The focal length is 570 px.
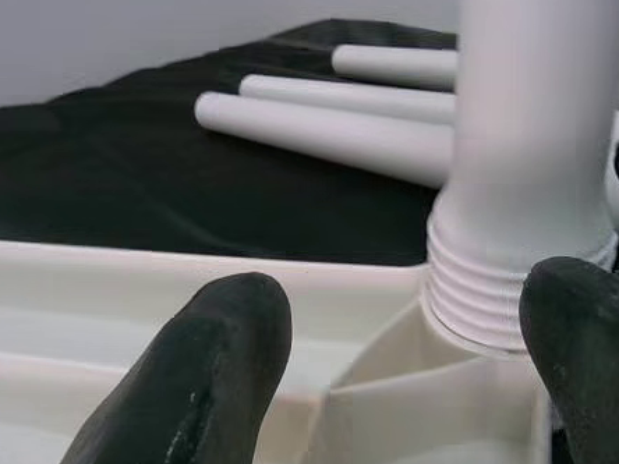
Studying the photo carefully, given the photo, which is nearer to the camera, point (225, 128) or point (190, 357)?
point (190, 357)

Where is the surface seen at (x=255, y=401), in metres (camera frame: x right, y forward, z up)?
(-0.008, 0.084, -0.025)

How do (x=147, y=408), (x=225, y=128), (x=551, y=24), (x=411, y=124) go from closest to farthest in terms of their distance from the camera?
(x=147, y=408)
(x=551, y=24)
(x=411, y=124)
(x=225, y=128)

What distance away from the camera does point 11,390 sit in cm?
17.7

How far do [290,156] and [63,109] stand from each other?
9.52 inches

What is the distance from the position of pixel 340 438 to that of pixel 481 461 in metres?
0.041

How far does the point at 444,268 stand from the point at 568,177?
3.9cm

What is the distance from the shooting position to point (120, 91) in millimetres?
536

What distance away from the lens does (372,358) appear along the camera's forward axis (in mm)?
154

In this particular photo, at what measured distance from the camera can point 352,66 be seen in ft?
1.761

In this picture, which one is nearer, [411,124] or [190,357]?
[190,357]

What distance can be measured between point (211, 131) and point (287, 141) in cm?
8.8

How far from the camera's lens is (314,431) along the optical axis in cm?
14.1

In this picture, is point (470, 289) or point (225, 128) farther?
point (225, 128)

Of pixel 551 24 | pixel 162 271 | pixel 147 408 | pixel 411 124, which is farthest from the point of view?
pixel 411 124

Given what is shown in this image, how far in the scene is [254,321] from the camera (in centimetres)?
8.7

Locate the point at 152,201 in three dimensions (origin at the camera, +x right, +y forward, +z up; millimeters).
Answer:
(-87, 327, 17)

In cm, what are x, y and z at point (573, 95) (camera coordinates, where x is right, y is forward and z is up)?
(5.7, 12.0, 3.0)

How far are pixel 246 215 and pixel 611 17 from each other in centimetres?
21.2

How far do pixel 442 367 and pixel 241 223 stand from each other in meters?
0.163

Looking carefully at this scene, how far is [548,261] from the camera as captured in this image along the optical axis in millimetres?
97

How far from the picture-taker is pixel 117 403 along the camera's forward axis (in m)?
0.064

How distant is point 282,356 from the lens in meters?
0.104
